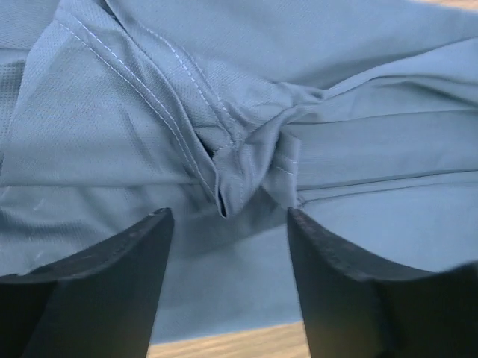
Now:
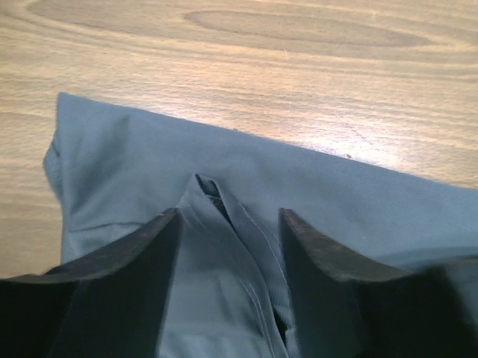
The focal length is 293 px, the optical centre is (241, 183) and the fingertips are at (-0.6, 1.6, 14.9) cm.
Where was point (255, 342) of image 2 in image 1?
[185, 188]
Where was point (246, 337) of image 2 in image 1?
[173, 183]
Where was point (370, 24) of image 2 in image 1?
out of view
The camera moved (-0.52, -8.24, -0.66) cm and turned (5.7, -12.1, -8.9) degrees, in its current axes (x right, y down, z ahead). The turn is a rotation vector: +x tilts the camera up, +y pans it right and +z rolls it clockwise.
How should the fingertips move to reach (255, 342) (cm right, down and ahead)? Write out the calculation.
Match in image 1: (185, 188)
Lens distortion: small
Corrected for the turn = (185, 188) rotated by (-5.7, 12.1, 8.9) degrees = (245, 213)
Parallax in y = 213 - 342 = -129 px
Pixels from centre = 213 - 183 = 30 px
Depth = (focal length * move down - pixels from centre * move ahead) / parallax = (293 * (-8.24) - 30 * (-0.66)) / (-129) = (-2414.32 - (-19.8)) / (-129) = -2394.52 / (-129) = 18.6 cm
Right of the camera ~ 0.9 cm
Down from the camera ~ 10.3 cm
Offset = (right, down, depth) - fingertips = (0.9, 10.3, 18.6) - (-0.6, 1.6, 14.9) = (1.5, 8.7, 3.7) cm
If I closed now, would that point be between the fingertips? no
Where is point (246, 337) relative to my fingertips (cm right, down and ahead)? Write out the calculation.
Match in image 1: (173, 183)
Lens distortion: small
Corrected for the turn = (173, 183) rotated by (-5.7, 12.1, 8.9) degrees = (234, 206)
Parallax in y = 206 - 337 = -131 px
Pixels from centre = 206 - 183 = 23 px
Depth = (focal length * move down - pixels from centre * move ahead) / parallax = (293 * (-8.24) - 23 * (-0.66)) / (-131) = (-2414.32 - (-15.18)) / (-131) = -2399.14 / (-131) = 18.3 cm
Right of the camera = (x - centre x) * depth / focal length = (246 - 241) * 18.3 / 293 = 0.3 cm
Down from the camera = (y - centre y) * depth / focal length = (337 - 183) * 18.3 / 293 = 9.6 cm
Offset = (right, down, depth) - fingertips = (0.3, 9.6, 18.3) - (-0.6, 1.6, 14.9) = (0.9, 8.0, 3.4) cm
If I closed now, would that point be between the fingertips? no
